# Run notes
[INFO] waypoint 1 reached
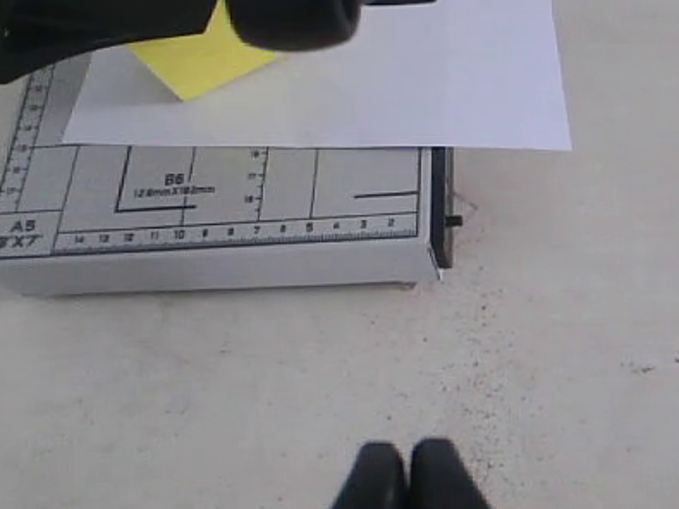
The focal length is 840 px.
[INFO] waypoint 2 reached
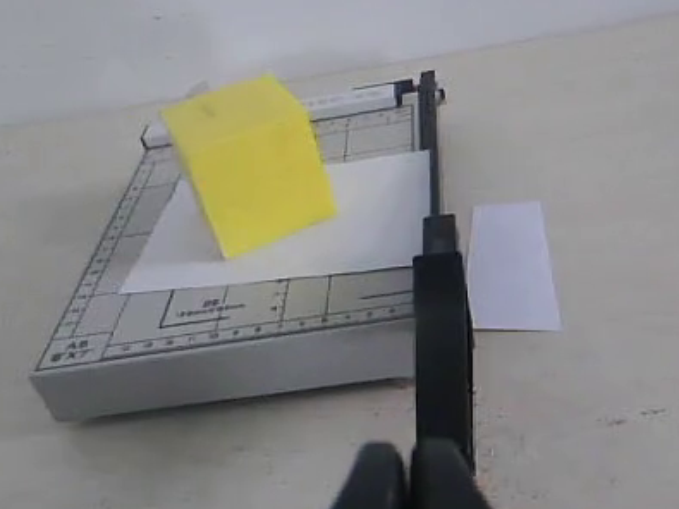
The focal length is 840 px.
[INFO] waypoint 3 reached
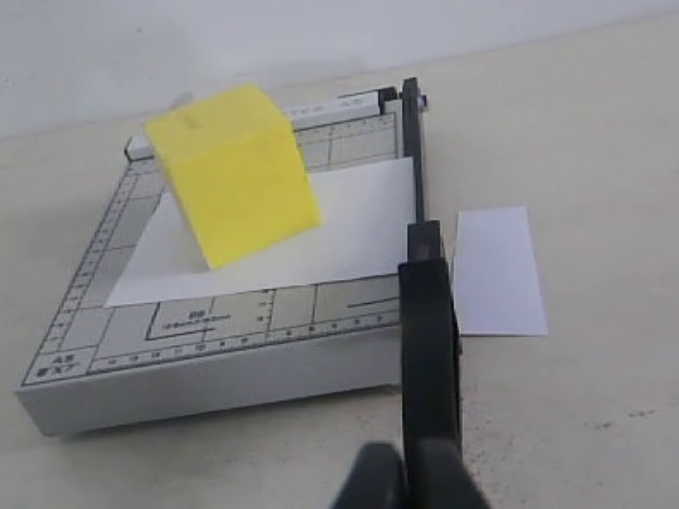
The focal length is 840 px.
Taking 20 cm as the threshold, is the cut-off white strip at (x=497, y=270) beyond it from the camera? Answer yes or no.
Yes

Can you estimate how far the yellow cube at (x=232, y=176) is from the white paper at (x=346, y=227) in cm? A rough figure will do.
About 6 cm

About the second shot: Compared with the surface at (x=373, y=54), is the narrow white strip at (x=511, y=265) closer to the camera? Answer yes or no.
Yes

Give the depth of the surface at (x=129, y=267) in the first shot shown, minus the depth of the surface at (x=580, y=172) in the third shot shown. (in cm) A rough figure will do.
-15 cm

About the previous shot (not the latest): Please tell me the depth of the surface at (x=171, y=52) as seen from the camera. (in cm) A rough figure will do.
About 68 cm

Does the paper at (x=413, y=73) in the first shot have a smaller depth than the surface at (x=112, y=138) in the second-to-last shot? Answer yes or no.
Yes

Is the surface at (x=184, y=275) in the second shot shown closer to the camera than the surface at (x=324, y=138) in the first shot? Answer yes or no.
No

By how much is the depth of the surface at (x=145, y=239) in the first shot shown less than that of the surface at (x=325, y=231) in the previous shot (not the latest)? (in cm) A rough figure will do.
10 cm

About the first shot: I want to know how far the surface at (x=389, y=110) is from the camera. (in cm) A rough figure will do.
About 32 cm

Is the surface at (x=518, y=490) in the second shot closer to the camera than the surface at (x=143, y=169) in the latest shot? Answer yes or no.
Yes

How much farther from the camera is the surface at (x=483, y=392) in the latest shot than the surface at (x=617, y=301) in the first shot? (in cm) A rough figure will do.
6 cm

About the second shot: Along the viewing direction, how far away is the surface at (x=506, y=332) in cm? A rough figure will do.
About 38 cm

